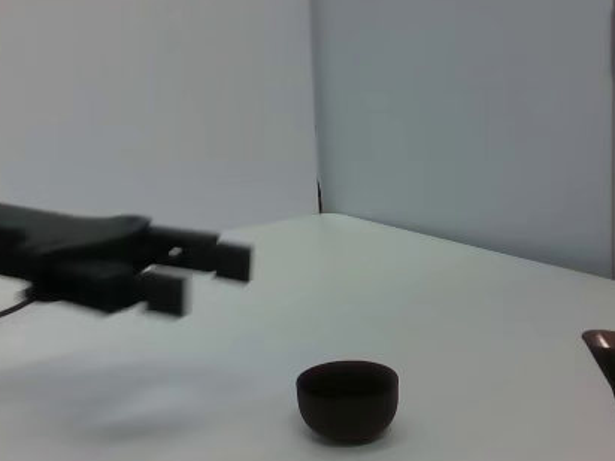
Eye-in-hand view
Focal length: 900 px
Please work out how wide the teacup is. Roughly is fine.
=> To grasp the teacup, the gripper must open about 5 cm.
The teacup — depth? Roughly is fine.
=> The z-distance from the camera to the teacup is 46 cm.
